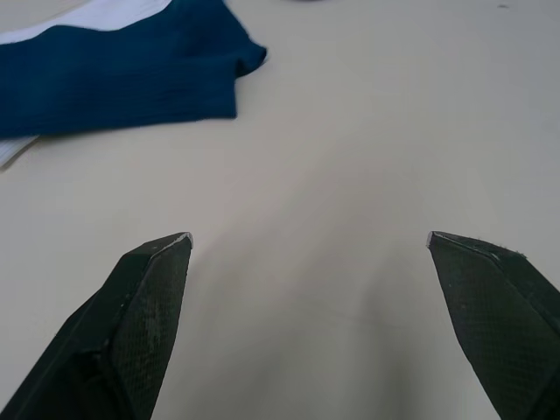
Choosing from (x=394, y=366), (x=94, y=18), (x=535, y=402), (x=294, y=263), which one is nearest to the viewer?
(x=535, y=402)

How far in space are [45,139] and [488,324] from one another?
19.5 centimetres

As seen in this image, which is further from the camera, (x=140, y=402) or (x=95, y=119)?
(x=95, y=119)

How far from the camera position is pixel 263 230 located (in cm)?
14.2

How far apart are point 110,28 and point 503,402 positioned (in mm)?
256

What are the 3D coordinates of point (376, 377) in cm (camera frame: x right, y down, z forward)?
(3.0, 5.4, 11.0)

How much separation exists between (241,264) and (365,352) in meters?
0.053

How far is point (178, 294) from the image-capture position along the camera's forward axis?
88 mm

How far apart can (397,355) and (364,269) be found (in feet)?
0.104

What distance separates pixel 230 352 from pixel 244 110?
0.398 feet

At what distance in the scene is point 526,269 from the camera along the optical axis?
0.068 m

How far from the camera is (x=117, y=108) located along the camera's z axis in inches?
6.83

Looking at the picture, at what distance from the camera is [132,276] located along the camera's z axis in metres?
0.067

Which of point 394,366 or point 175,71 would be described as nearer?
point 394,366

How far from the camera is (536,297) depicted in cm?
6.2

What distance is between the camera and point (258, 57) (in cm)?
20.3

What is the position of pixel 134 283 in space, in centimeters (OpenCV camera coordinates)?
(-2.8, 1.4, 6.5)

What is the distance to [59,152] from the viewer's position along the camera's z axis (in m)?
0.164

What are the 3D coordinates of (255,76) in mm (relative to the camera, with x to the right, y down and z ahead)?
(-16, -76, 199)

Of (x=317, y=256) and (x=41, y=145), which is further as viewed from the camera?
(x=41, y=145)

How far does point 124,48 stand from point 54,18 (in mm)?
70

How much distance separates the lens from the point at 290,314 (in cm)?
12.2

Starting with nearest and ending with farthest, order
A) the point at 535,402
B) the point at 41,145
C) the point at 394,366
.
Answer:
the point at 535,402 < the point at 394,366 < the point at 41,145
